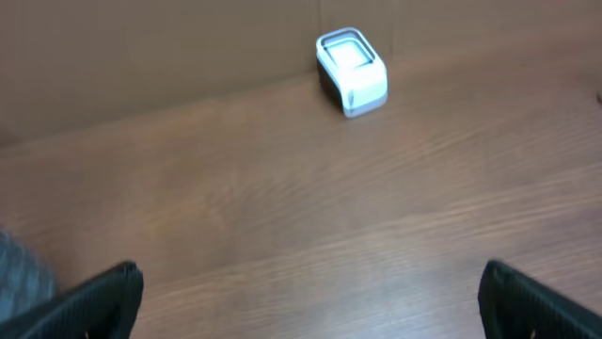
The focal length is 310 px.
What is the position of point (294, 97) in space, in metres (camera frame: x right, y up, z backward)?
(-0.014, 0.137, -0.575)

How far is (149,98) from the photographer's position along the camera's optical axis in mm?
603

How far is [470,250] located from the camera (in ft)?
1.128

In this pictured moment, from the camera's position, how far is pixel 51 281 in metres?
0.345

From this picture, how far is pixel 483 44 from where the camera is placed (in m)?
0.618

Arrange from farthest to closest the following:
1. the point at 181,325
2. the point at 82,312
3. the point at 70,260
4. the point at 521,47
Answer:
the point at 521,47 > the point at 70,260 > the point at 181,325 > the point at 82,312

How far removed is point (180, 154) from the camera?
510 millimetres

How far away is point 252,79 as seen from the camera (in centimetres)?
61.8

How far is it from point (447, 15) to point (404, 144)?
0.330m

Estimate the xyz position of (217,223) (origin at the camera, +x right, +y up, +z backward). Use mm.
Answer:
(-114, -71, -410)

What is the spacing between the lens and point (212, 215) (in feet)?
1.379

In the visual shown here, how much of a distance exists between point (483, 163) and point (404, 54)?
314mm

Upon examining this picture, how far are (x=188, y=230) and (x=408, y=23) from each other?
55.0 centimetres

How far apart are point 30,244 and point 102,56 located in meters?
0.323

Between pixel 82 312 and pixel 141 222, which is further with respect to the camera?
pixel 141 222

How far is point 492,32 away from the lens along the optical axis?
0.643 m

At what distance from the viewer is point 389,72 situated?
0.594 metres

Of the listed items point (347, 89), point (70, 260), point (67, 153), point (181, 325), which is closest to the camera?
point (181, 325)

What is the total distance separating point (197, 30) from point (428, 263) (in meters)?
0.512

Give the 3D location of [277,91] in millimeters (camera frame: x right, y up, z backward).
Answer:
(-48, 154, -596)

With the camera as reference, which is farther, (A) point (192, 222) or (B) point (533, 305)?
(A) point (192, 222)

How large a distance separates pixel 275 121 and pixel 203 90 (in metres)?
0.185

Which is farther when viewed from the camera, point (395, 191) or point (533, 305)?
point (395, 191)
